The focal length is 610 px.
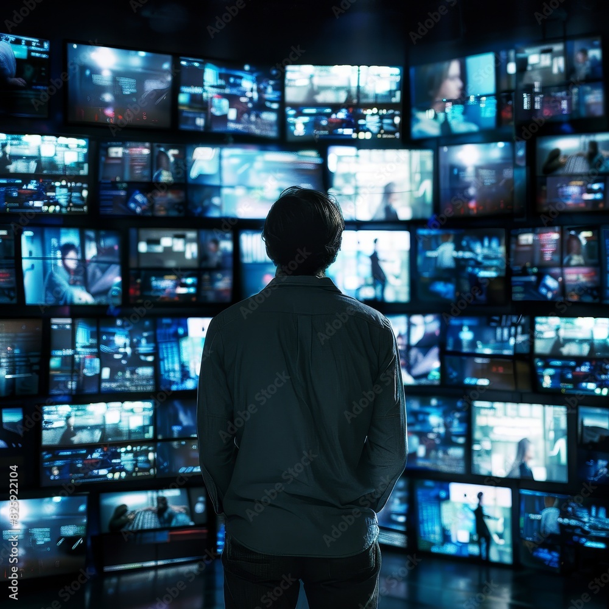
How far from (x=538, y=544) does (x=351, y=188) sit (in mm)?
2064

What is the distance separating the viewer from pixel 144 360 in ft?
10.2

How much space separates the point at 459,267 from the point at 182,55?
1793 mm

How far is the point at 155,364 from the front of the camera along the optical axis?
3.12m

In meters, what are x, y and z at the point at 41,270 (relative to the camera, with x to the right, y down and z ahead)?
(-1.27, -0.17, 2.95)

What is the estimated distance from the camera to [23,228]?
2.91m

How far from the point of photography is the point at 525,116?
308 cm

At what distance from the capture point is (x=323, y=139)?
3279 millimetres

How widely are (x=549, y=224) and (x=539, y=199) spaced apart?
14 centimetres

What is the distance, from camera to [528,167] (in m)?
3.10

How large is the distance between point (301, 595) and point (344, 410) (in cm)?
193

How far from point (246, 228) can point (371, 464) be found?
1.99 meters

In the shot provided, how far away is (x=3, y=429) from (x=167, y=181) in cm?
145

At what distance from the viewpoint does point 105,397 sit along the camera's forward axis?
121 inches

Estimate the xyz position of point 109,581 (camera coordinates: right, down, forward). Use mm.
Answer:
(-956, 1360, 2992)

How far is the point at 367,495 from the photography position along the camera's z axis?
140 centimetres

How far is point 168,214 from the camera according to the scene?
10.3ft

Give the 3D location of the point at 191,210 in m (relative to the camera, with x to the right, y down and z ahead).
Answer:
(-0.59, -0.49, 3.16)
